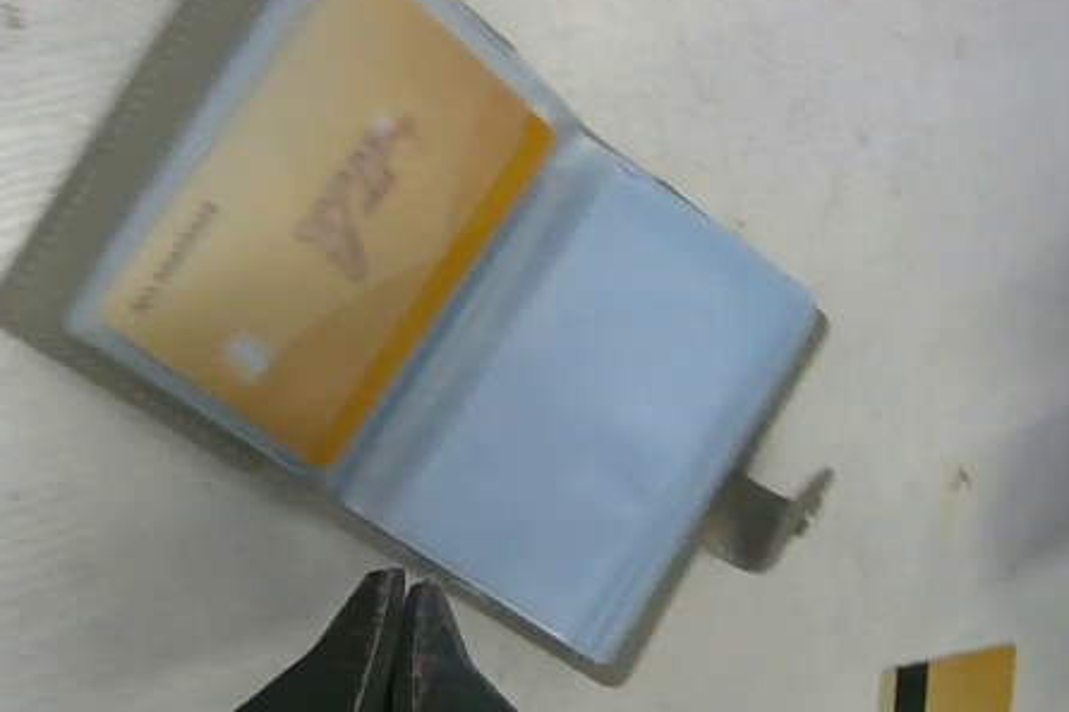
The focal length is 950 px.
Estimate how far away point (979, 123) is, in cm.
24.9
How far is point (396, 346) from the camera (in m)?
0.19
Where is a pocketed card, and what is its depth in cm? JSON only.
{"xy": [322, 209], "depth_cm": 18.3}
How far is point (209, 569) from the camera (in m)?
0.20
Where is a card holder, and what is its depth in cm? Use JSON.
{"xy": [598, 423], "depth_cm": 20.4}
